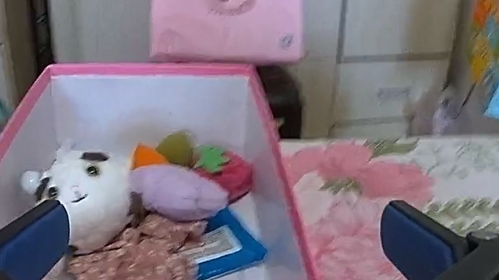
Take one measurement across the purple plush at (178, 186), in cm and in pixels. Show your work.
Actual size ≈ 4.1 cm
Edge pixels: (168, 218), (185, 168)
Size in pixels = √((185 - 168)² + (218 - 168)²) = 53 px
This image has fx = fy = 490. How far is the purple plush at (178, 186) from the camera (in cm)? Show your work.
Depth = focal length · actual size / size in pixels = 490 · 4.1 / 53 = 37.9 cm
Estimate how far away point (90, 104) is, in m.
0.483
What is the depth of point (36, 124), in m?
0.424
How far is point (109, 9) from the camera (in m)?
1.108
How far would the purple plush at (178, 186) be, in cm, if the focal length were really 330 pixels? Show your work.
Depth = focal length · actual size / size in pixels = 330 · 4.1 / 53 = 25.5 cm
